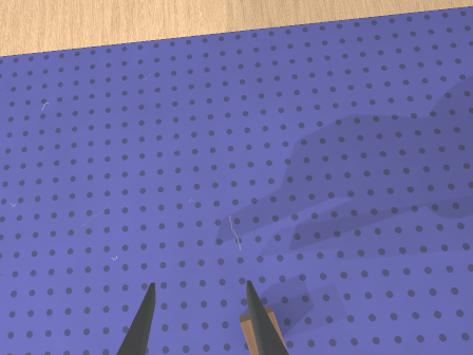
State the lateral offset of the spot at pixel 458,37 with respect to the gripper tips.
right by 7.8 in
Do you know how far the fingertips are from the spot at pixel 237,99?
5.6 in
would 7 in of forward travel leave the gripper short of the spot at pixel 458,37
no
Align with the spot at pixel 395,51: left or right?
right
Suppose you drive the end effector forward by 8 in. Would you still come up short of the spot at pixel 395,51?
no
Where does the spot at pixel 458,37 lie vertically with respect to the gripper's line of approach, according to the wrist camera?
up by 6.1 in
